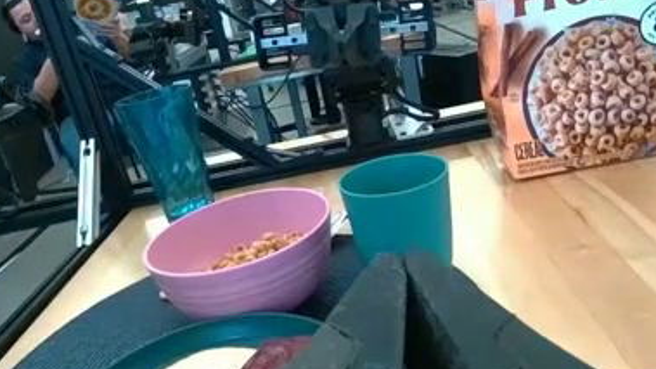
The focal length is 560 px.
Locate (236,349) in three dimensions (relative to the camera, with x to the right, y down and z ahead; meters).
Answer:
(-0.062, 0.112, 0.383)

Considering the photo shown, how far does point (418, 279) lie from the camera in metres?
0.09

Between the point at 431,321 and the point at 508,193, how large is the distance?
20.85 inches

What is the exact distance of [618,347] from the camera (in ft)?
1.10

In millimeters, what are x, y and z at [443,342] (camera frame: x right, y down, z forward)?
(15, 21, 74)

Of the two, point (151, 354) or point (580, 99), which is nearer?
point (151, 354)

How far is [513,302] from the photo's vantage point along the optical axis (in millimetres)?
403

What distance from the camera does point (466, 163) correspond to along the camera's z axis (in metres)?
0.69

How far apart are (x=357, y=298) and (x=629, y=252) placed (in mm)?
417

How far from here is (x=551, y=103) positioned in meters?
0.58

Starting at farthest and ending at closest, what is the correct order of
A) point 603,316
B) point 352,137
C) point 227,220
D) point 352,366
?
1. point 352,137
2. point 227,220
3. point 603,316
4. point 352,366

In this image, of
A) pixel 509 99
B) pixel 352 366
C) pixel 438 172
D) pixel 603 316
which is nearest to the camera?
pixel 352 366

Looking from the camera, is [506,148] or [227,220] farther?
[506,148]

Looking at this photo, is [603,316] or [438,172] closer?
[603,316]

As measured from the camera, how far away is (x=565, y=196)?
1.778 feet

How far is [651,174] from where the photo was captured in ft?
1.78

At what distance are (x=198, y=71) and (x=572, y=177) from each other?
1921 mm

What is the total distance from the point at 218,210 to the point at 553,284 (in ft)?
0.98

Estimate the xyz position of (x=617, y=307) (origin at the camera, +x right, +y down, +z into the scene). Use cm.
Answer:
(19.5, 8.3, 37.1)

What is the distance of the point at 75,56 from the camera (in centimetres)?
73.9

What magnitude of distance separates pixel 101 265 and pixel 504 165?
1.525 ft

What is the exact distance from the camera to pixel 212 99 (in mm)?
2352

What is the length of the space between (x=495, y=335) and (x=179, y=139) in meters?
0.66
